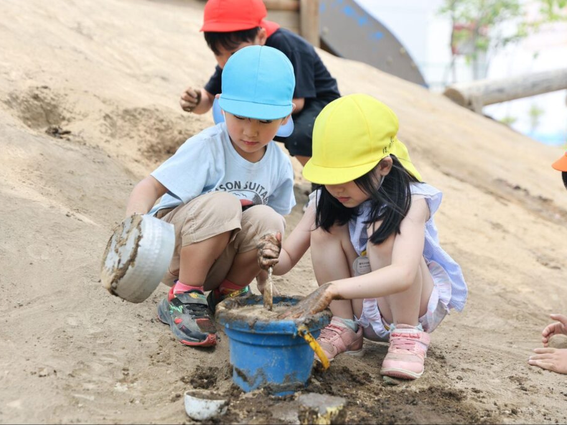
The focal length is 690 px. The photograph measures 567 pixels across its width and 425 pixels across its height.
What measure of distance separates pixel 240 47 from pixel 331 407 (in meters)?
2.16

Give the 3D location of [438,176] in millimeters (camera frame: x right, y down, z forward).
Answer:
(1290, -301, 5779)

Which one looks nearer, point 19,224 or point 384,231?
point 384,231

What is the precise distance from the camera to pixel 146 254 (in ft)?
6.72

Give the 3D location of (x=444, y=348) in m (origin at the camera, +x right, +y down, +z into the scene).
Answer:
(0.65, 0.55, 2.81)

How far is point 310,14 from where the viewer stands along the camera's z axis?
815cm

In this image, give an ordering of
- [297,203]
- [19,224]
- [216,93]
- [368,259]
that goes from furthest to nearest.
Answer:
[297,203], [216,93], [19,224], [368,259]

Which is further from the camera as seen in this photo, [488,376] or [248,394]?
[488,376]

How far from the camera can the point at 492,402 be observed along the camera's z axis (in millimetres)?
2230

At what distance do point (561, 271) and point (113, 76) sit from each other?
3.36m

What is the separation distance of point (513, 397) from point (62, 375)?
57.3 inches

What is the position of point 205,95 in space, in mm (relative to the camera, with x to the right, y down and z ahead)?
(-406, -610, 3598)

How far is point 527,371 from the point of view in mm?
2620

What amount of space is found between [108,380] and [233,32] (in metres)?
1.97

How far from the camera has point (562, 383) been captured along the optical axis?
2.53m

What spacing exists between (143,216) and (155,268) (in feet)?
0.53

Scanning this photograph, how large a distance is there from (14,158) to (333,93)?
1829 mm

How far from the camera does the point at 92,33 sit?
5679 mm

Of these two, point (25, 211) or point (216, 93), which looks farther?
point (216, 93)

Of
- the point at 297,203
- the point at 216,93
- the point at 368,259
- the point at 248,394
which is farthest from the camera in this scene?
the point at 297,203

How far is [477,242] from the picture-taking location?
4.66 m

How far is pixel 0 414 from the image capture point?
1882mm

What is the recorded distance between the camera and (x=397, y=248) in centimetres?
227
